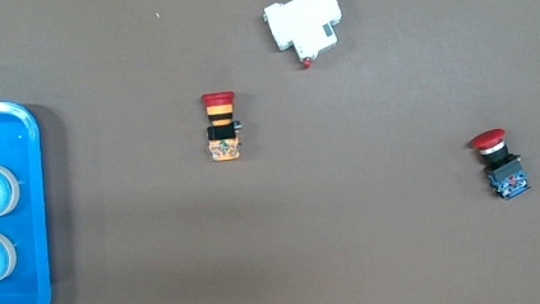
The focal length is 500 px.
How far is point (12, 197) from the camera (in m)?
0.582
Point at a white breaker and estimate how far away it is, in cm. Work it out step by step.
Position in the image: (301, 22)
Endpoints: (277, 41), (340, 10)
Size in pixels = sqrt((340 - 277)**2 + (41 - 10)**2) = 70 px
Real size ~ 7.6 cm
Depth = focal length * real size / size in pixels = 500 * 7.6 / 70 = 54.3 cm
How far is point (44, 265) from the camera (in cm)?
58.4
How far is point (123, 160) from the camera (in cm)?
59.5
